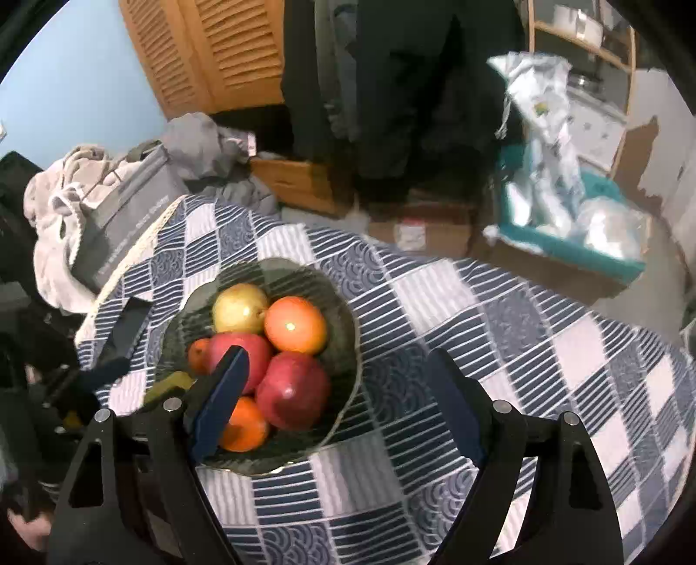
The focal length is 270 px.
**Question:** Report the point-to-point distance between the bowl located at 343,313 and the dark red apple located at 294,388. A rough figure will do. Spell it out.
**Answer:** ninety-one millimetres

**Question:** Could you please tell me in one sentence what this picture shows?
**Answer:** A robotic gripper is positioned over a table with a blue and white patchwork-style tablecloth, where a dark glass bowl holds several pieces of fruit.

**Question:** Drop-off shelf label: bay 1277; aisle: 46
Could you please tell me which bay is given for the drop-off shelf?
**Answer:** Bay 1277

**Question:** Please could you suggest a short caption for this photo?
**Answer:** Gripper above a fruit bowl

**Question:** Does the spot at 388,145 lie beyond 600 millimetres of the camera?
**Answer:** no

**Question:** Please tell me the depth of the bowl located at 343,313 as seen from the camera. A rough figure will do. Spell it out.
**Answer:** two hundred sixty-four millimetres

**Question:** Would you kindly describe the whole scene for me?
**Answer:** A bowl of red and orange fruit, along with a yellowish one, sits on a table covered with a blue and white patterned cloth, with dark gripper fingers reaching in from the bottom. Behind the table there are dark hanging clothes, a louvered wooden door and a teal bin holding plastic bags. On the left, some gray and beige fabric is piled near a light blue wall.

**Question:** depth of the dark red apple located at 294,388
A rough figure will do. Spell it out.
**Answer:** two hundred six millimetres

